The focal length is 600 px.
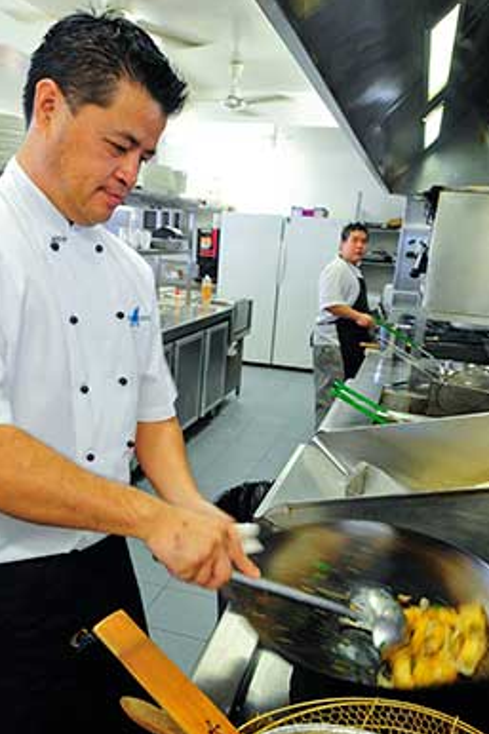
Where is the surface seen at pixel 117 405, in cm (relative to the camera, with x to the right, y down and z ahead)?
(-24, 8, 112)

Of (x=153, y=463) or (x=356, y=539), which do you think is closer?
(x=356, y=539)

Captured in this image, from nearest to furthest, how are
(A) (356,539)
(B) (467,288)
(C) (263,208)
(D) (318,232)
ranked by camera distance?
(A) (356,539) → (B) (467,288) → (D) (318,232) → (C) (263,208)

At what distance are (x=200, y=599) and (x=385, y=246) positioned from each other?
674 cm

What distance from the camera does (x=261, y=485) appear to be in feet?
6.16

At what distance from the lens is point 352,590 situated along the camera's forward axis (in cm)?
92

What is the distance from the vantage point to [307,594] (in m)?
0.85

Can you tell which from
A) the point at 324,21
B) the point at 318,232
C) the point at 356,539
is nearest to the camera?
the point at 356,539

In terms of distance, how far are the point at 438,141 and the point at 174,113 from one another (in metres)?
4.15

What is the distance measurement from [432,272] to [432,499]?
5.75 ft

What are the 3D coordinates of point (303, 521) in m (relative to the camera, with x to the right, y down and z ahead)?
(0.10, 0.27, 1.03)

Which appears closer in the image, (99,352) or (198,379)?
(99,352)

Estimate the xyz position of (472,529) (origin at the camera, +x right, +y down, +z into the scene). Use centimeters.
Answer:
(40, 29, 105)

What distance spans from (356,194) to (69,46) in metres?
8.29

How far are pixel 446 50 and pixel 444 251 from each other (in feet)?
2.40

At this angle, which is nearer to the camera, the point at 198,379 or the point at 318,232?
the point at 198,379

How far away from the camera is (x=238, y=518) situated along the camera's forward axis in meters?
1.81

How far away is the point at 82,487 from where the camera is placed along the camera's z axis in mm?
801

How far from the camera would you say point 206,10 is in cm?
457

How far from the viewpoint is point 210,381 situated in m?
5.00

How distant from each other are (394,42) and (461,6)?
218mm

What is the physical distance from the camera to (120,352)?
1.13 meters

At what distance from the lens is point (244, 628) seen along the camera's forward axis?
3.12 feet
